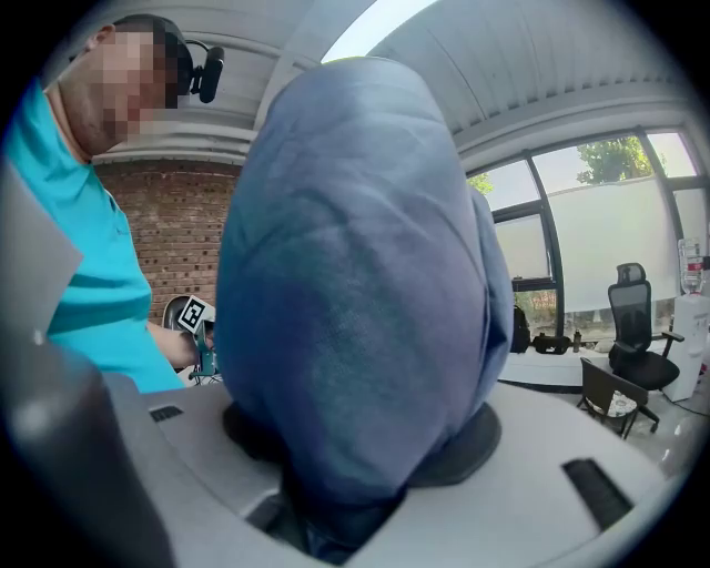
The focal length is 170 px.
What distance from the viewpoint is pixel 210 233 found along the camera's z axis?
1.117m

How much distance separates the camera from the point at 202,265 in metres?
1.072

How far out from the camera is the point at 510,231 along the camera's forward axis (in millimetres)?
1536

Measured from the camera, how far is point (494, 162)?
1.481 m

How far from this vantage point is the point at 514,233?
4.965ft

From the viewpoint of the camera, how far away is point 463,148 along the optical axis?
1.442 metres
